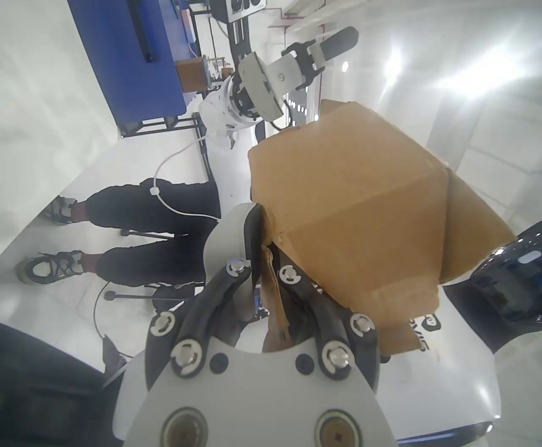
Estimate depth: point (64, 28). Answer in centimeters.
It's roughly 31.1 centimeters from the lens.

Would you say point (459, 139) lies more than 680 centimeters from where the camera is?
no

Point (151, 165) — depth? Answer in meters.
2.131 meters.

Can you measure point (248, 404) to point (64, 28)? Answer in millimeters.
About 596 millimeters apart.

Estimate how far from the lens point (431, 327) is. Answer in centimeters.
Roughly 25.7 centimeters from the viewpoint.

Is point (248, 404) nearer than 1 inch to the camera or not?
no

